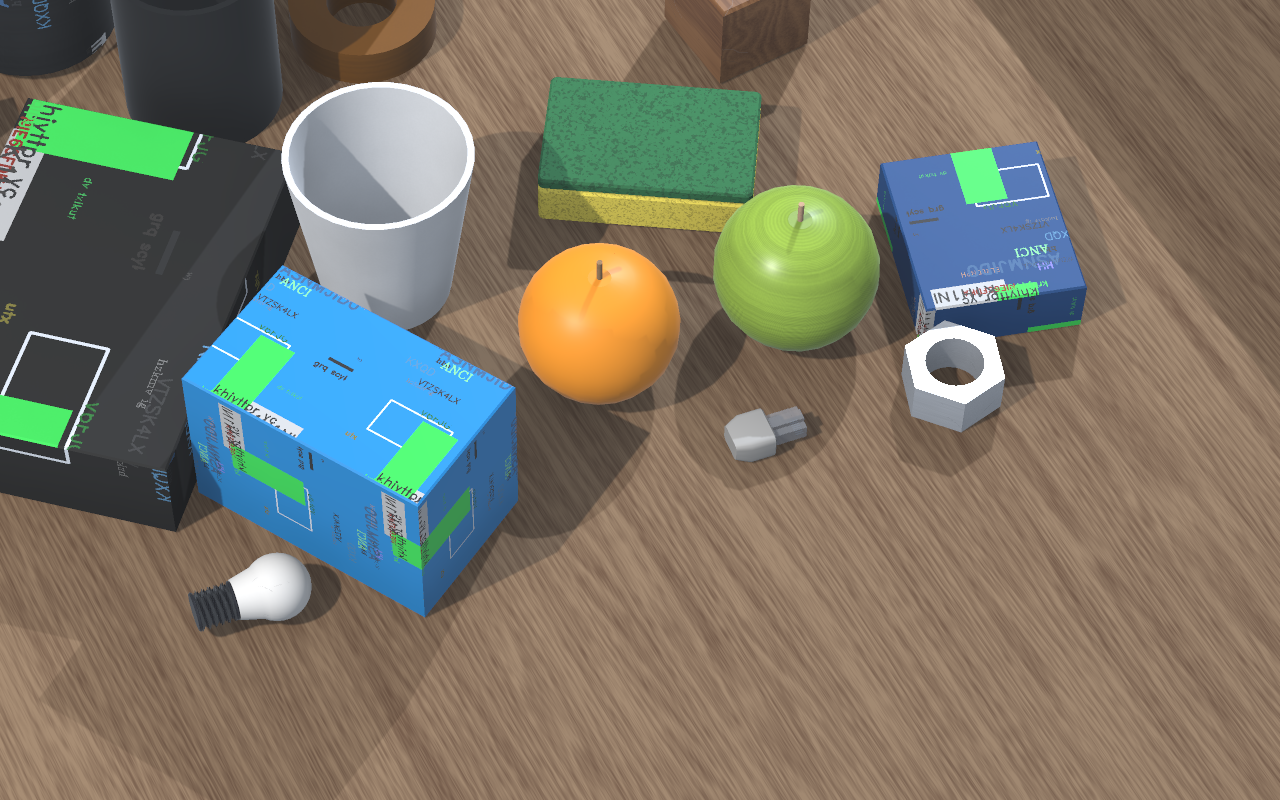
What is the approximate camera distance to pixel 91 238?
1.487 m

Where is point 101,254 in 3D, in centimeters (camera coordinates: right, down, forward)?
(-22.6, -6.1, 148.2)

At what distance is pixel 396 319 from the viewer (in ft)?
4.944

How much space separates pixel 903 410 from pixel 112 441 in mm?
332

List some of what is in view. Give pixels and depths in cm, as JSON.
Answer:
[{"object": "cup", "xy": [382, 180], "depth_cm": 152.3}, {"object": "box", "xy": [981, 241], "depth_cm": 151.5}]

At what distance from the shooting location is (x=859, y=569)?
1.448m

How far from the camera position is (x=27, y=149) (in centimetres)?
151.5

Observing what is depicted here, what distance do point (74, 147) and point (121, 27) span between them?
5.7 cm

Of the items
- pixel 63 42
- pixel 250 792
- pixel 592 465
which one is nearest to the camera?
pixel 250 792

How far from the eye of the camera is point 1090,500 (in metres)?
1.469

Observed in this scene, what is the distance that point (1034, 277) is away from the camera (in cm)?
150.4

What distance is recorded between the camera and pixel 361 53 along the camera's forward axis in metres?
1.584

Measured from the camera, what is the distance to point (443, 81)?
160.0 centimetres

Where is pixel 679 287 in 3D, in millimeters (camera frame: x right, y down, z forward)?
(17, -49, 1533)

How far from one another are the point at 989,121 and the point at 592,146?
0.185 meters

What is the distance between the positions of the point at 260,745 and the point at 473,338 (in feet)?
0.711

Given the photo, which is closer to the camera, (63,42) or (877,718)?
(877,718)

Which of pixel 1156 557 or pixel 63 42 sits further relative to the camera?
pixel 63 42
